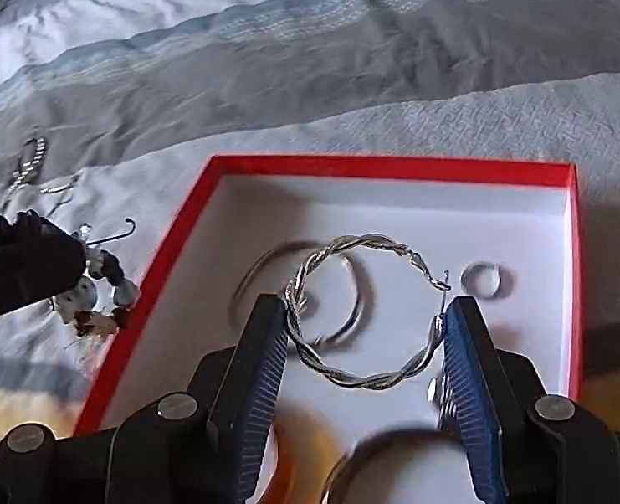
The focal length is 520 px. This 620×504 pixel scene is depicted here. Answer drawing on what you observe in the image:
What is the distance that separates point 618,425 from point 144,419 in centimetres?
18.4

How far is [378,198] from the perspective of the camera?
282mm

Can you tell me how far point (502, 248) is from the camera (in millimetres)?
248

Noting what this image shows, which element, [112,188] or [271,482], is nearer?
[271,482]

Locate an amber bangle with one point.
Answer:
(284, 478)

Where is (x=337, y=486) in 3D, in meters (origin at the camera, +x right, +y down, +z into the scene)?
(0.009, 0.099, 0.202)

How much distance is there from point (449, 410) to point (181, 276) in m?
0.156

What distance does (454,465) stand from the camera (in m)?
0.196

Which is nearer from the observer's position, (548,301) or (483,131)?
(548,301)

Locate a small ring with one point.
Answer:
(486, 279)

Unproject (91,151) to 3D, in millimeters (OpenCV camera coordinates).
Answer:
(-194, -82, 420)

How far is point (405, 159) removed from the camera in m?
0.255

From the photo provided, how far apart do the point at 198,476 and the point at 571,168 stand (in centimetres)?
21.6

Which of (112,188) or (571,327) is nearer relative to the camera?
(571,327)

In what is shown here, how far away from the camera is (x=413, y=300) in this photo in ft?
0.812

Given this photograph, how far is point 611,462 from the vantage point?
2.47 inches

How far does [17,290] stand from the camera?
136mm

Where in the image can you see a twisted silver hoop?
(367, 319)

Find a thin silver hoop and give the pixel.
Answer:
(252,274)

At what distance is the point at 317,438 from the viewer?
0.220m

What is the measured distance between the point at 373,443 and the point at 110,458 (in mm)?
157
